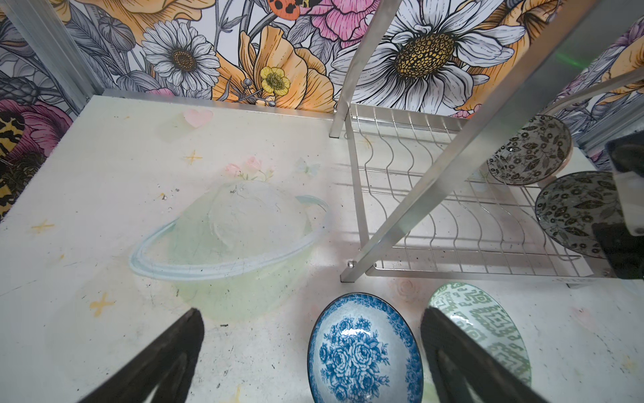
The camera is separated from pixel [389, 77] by 460 mm.
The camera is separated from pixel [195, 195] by 348 mm.
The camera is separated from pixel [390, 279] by 328 mm.
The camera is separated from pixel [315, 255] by 329 mm.
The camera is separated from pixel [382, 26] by 258 mm.
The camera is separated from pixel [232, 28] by 383 mm.
